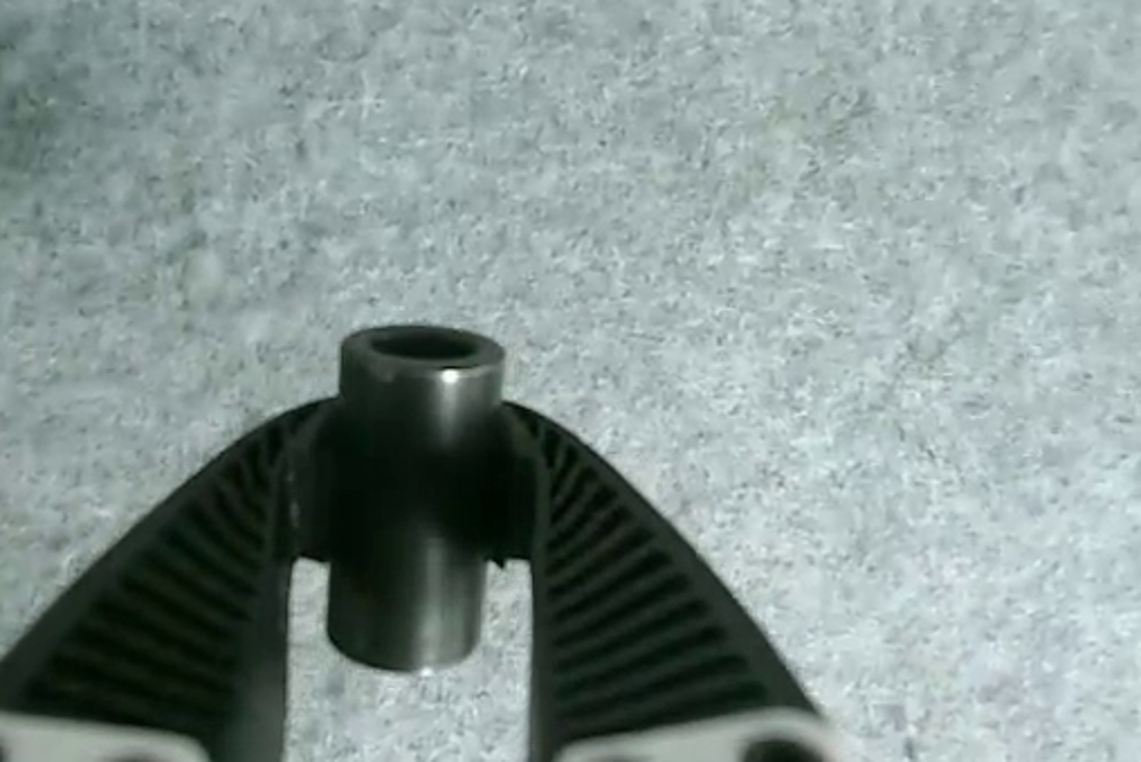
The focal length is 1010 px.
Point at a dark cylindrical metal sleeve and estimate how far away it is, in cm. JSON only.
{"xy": [412, 509], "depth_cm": 11.8}
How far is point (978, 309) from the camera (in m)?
0.26
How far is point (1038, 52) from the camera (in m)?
0.26
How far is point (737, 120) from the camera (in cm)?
24.5
